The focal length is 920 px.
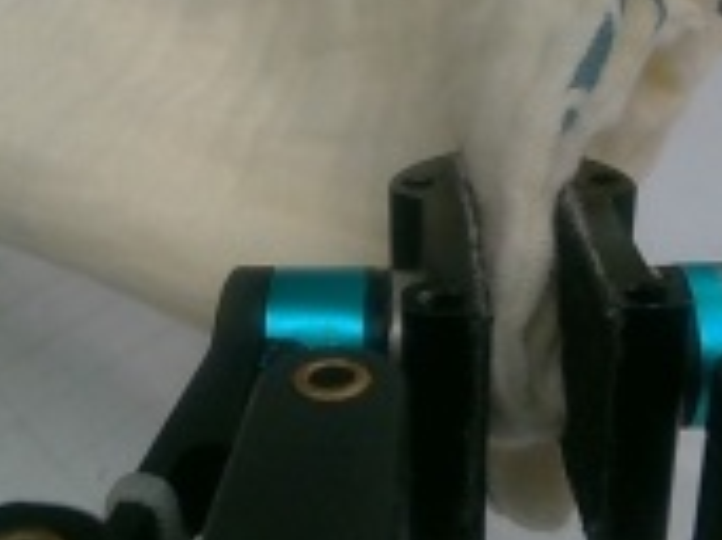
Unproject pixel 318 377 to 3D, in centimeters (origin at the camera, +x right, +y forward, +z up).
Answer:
(-0.3, 7.0, -0.8)

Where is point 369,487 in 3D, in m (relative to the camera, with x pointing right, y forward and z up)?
(0.001, 0.058, -0.013)

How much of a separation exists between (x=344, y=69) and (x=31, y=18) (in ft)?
0.212

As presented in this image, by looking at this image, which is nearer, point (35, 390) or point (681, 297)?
point (681, 297)

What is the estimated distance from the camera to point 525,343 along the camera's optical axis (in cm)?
9.4

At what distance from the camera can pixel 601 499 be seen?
0.081 metres

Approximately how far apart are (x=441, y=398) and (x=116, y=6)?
11.0 cm

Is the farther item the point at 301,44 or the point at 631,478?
the point at 301,44

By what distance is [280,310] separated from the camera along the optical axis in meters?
0.083

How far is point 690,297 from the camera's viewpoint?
0.078 m

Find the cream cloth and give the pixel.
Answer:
[86, 56]

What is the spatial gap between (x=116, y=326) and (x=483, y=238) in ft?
0.609

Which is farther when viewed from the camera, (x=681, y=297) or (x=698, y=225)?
(x=698, y=225)

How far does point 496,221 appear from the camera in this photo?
3.84 inches

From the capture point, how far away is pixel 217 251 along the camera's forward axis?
128mm

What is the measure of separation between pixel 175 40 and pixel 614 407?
0.336ft

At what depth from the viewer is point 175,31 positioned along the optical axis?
0.496 ft

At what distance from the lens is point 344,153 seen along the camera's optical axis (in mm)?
129
